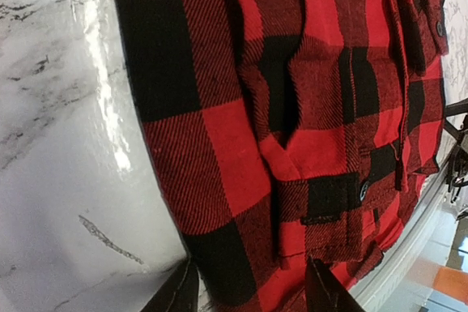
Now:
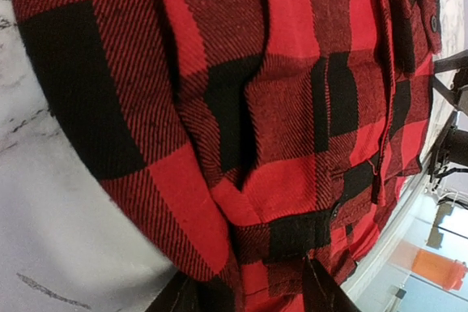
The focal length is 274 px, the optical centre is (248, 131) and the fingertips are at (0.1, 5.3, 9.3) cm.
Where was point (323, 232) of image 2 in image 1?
[354, 194]
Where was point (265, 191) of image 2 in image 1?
[303, 153]
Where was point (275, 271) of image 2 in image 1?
[312, 235]
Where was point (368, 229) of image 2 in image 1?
[393, 223]
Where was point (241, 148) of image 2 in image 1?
[286, 112]
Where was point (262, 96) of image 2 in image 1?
[301, 73]
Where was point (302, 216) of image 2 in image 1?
[335, 178]
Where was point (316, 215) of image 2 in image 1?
[347, 177]
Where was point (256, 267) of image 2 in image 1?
[295, 227]
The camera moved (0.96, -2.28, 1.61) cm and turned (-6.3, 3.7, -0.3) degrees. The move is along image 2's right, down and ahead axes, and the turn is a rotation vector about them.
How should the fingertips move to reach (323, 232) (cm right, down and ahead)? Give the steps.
In image 1: (354, 194)
Lens distortion: large, but it mostly cancels out here
Corrected for the turn = (354, 194) rotated by (6.3, -3.7, 0.3) degrees = (332, 162)
Shift in y = 162 - 232 = -70 px
Pixels from centre = 162 - 131 = 31 px
Depth = (focal length * move down - pixels from centre * move ahead) / shift = (274 * (-2.28) - 31 * 1.61) / (-70) = (-624.72 - 49.91) / (-70) = -674.63 / (-70) = 9.6 cm
Right of the camera ≈ 2.8 cm
Down from the camera ≈ 3.9 cm
From the fingertips = (right, down, depth) - fingertips = (2.8, 3.9, 9.6) - (0.1, 5.3, 9.3) = (2.7, -1.4, 0.3) cm
Between the fingers? maybe
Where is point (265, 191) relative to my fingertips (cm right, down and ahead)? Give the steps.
In image 1: (303, 153)
Lens distortion: small
Corrected for the turn = (303, 153) rotated by (6.3, -3.7, 0.3) degrees = (285, 123)
Shift in y = 123 - 191 = -68 px
Pixels from centre = 123 - 131 = -8 px
Depth = (focal length * move down - pixels from centre * move ahead) / shift = (274 * (-2.28) - (-8) * 1.61) / (-68) = (-624.72 - (-12.88)) / (-68) = -611.84 / (-68) = 9.0 cm
Right of the camera = (x - centre x) * depth / focal length = (265 - 248) * 9.0 / 274 = 0.6 cm
Down from the camera = (y - centre y) * depth / focal length = (191 - 131) * 9.0 / 274 = 2.0 cm
From the fingertips = (right, down, depth) - fingertips = (0.6, 2.0, 9.0) - (0.1, 5.3, 9.3) = (0.5, -3.3, -0.3) cm
Between the fingers? no
